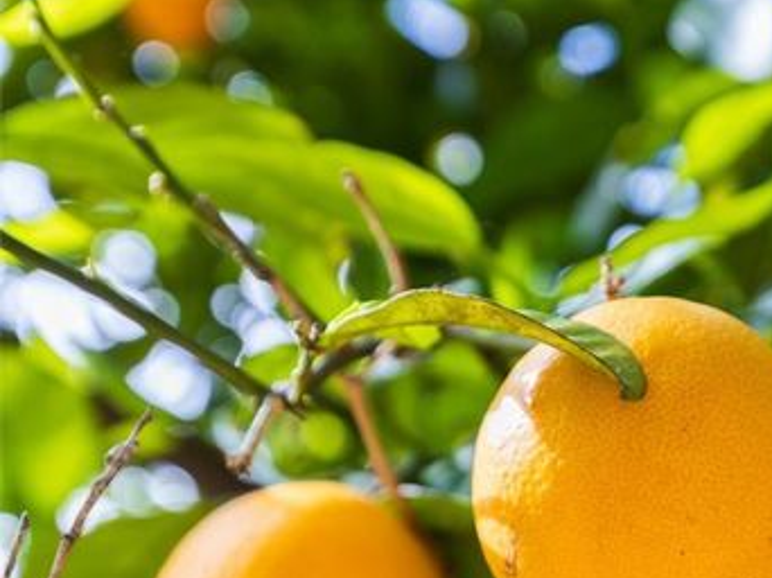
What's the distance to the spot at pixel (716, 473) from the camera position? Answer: 51 centimetres.
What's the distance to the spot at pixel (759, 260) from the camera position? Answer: 83 centimetres.
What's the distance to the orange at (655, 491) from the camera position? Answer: 51 centimetres.
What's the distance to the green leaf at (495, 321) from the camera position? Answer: 49 centimetres.
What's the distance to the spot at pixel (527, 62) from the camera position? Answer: 123 centimetres.
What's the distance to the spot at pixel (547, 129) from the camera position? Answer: 105 centimetres.
